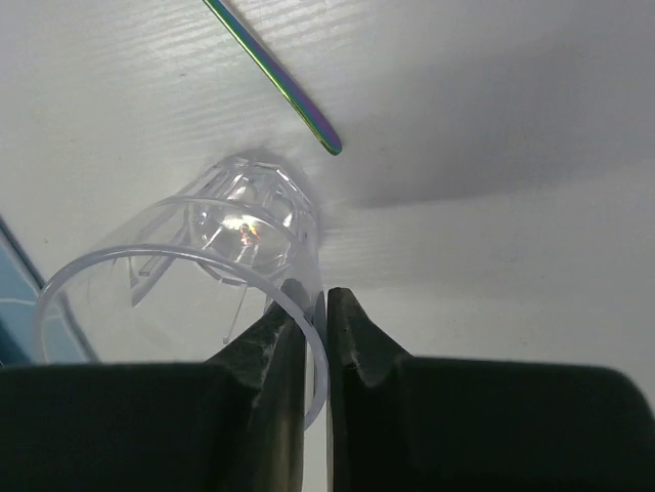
Q: Is it pixel (338,311) or pixel (363,251) that's farther from the camera?
A: Pixel (363,251)
Q: Does pixel (219,47) or pixel (149,178) sit farther from the camera?
A: Pixel (149,178)
Q: How far is pixel (186,144) from where the picture was taken, in centimetres?
A: 17.8 cm
Q: Depth estimate for pixel (381,163), please. Give it in centimetres.
A: 17.1 cm
